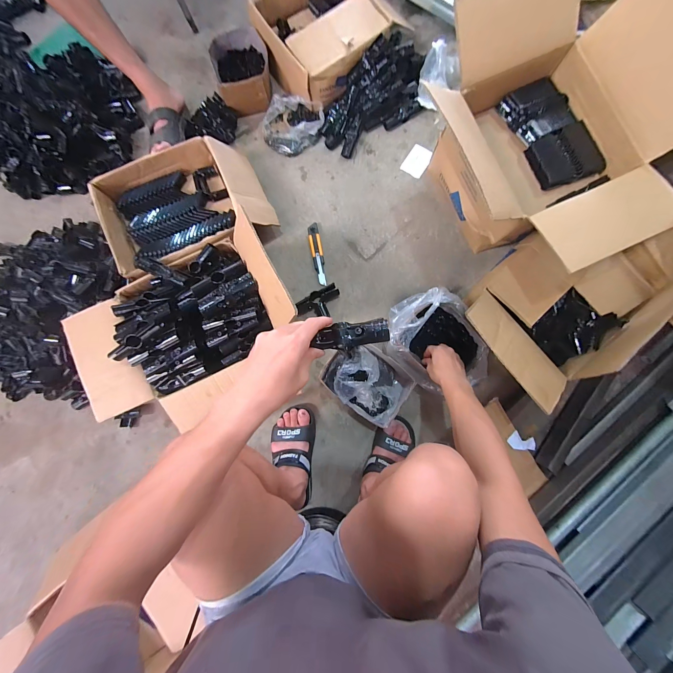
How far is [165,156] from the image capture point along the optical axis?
30.12 inches

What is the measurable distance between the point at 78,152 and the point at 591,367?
57.00 inches

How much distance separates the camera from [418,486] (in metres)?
0.35

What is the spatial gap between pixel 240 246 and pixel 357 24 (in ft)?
2.32

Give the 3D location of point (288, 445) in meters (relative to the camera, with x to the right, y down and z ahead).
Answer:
(-0.121, 0.278, 0.722)

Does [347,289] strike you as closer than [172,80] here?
Yes

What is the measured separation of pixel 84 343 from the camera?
0.65 m

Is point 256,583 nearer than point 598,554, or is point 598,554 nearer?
point 256,583

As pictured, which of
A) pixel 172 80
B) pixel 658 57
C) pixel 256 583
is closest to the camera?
pixel 256 583

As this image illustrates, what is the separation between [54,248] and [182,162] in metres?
0.43

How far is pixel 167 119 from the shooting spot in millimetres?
803

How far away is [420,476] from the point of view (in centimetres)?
35.1

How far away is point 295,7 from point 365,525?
1374 millimetres

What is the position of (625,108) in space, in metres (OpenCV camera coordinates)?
(0.597, -0.470, 0.586)

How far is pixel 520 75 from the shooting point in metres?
0.62

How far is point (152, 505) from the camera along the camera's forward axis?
290 mm

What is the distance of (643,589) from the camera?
0.66 meters

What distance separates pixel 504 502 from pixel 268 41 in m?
1.25

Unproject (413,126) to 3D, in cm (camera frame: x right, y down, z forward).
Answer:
(23.9, -65.5, 88.7)

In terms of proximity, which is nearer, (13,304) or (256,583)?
(256,583)

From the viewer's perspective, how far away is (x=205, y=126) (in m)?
0.86

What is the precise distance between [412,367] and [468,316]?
0.19m

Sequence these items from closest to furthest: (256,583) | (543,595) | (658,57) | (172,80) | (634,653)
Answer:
(543,595) → (256,583) → (658,57) → (634,653) → (172,80)
